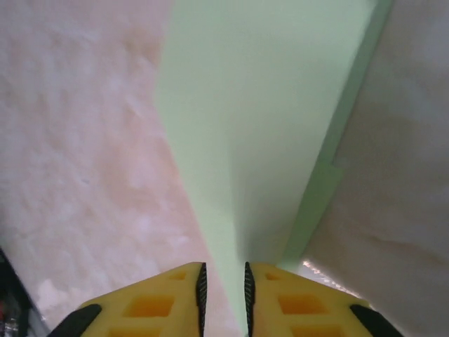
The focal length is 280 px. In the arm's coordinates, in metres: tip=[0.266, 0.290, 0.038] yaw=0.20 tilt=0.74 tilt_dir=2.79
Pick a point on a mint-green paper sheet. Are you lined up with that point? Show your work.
Mint-green paper sheet: pixel (255, 70)
Going straight down, the gripper lands at: (267, 251)
Gap right in the image ≈ -0.005 m
Gap up in the image ≈ 0.074 m
Image right, in the arm's axes = (cos(yaw), sin(yaw)) = (cos(0.20), sin(0.20)) = (0.980, 0.199)
Image up, in the arm's axes = (-sin(yaw), cos(yaw)) = (-0.199, 0.980)
Move = gap right × image right + gap up × image up = -0.005 × (0.980, 0.199) + 0.074 × (-0.199, 0.980) = (-0.020, 0.072) m
New position = tip + move = (0.266, 0.290) + (-0.020, 0.072) = (0.246, 0.362) m
Length of the move = √((-0.020)² + 0.072²) = 0.075 m
Lined up (within 0.02 m)? 0.075 ≥ 0.02, so no
